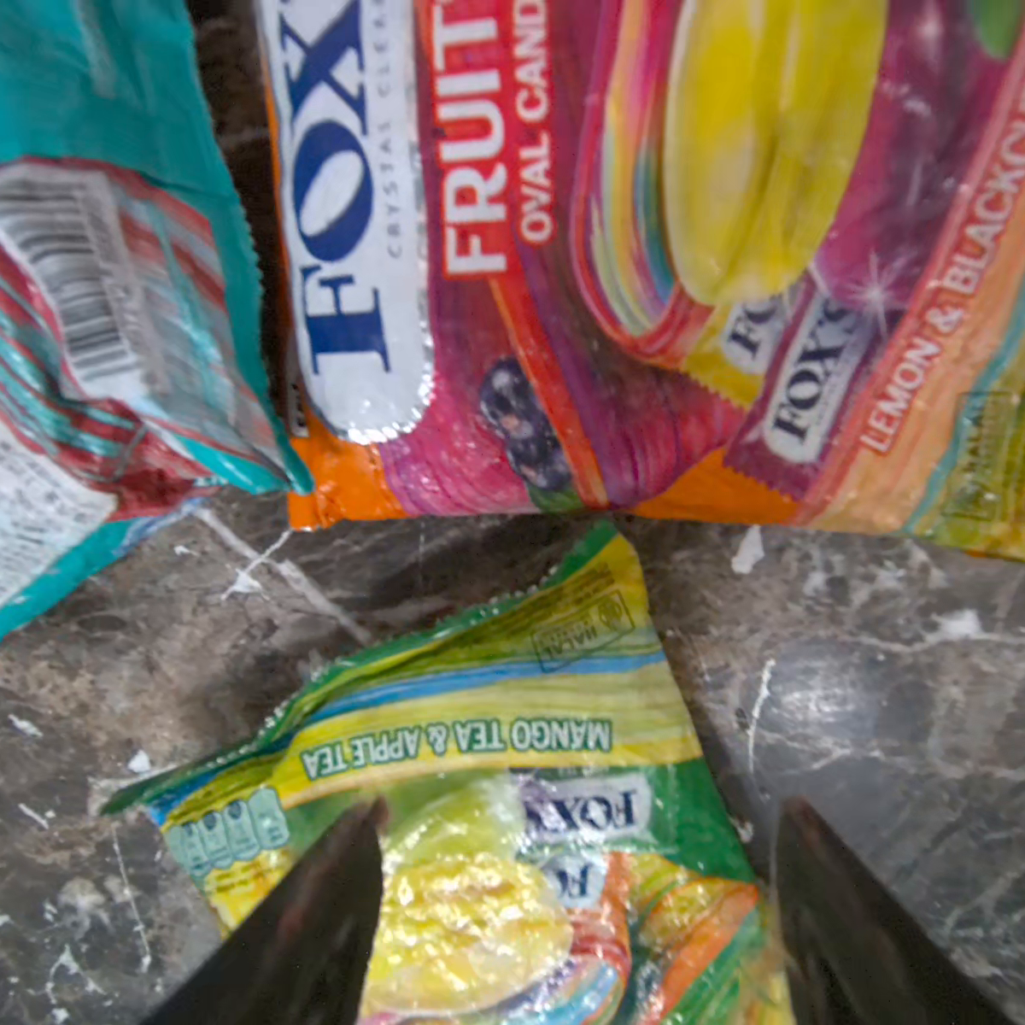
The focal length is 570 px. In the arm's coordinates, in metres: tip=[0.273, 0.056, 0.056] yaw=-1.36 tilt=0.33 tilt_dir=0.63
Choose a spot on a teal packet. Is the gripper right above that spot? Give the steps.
Teal packet: pixel (10, 368)
Spot straight below the gripper: (586, 754)
Error right in the image: about -0.096 m
Error up in the image: about 0.072 m
Image right, in the arm's axes = (cos(yaw), sin(yaw)) = (cos(-1.36), sin(-1.36)) = (0.209, -0.978)
Image up, in the arm's axes = (-sin(yaw), cos(yaw)) = (0.978, 0.209)
Move = error right * image right + error up * image up = -0.096 * (0.209, -0.978) + 0.072 * (0.978, 0.209) = (0.050, 0.109) m
Goal = tip + move = (0.273, 0.056) + (0.050, 0.109) = (0.323, 0.165) m
Distance to move = sqrt(0.050^2 + 0.109^2) = 0.120 m
Lined up (within 0.02 m)? 0.120 >= 0.02, so no
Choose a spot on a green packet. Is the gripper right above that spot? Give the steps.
Green packet: pixel (574, 902)
Spot straight below the gripper: (586, 754)
Error right in the image: about -0.002 m
Error up in the image: about -0.028 m
Image right, in the arm's axes = (cos(yaw), sin(yaw)) = (cos(-1.36), sin(-1.36)) = (0.209, -0.978)
Image up, in the arm's axes = (-sin(yaw), cos(yaw)) = (0.978, 0.209)
Move = error right * image right + error up * image up = -0.002 * (0.209, -0.978) + (-0.028) * (0.978, 0.209) = (-0.028, -0.004) m
Goal = tip + move = (0.273, 0.056) + (-0.028, -0.004) = (0.245, 0.052) m
Distance to move = sqrt((-0.028)^2 + (-0.004)^2) = 0.028 m
Lined up (within 0.02 m)? 0.028 >= 0.02, so no
